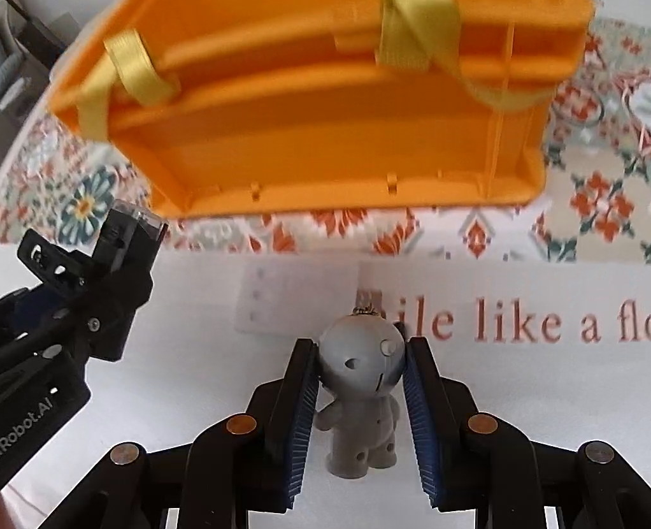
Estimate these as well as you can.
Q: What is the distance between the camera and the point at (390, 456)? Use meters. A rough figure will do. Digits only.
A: 0.13
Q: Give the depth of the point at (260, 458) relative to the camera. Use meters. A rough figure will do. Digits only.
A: 0.07
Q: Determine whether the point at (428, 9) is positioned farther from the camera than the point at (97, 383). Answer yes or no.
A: no
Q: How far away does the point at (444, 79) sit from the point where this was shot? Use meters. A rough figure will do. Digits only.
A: 0.16
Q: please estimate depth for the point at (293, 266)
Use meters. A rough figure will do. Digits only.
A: 0.24
